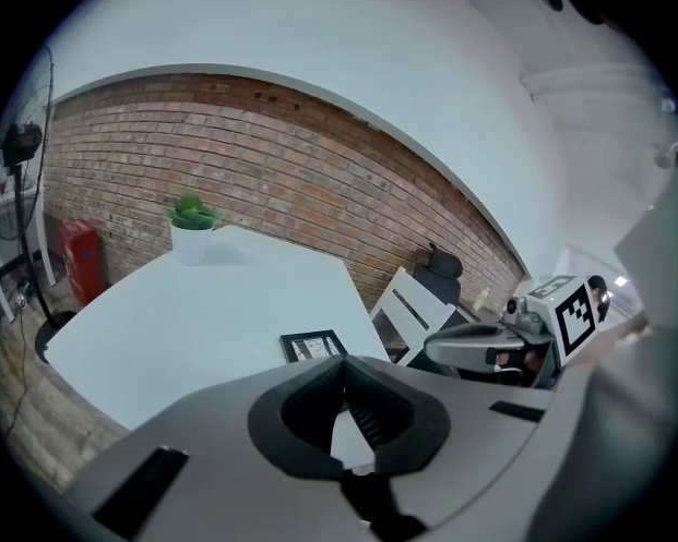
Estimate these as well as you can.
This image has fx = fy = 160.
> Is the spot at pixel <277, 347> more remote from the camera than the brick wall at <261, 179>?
no
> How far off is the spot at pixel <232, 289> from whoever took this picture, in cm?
33.3 cm
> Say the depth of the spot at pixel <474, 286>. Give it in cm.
128.2 cm
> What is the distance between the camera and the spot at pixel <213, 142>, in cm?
52.9 cm
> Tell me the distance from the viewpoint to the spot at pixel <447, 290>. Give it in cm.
90.0 cm
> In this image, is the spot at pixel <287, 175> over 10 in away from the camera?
yes
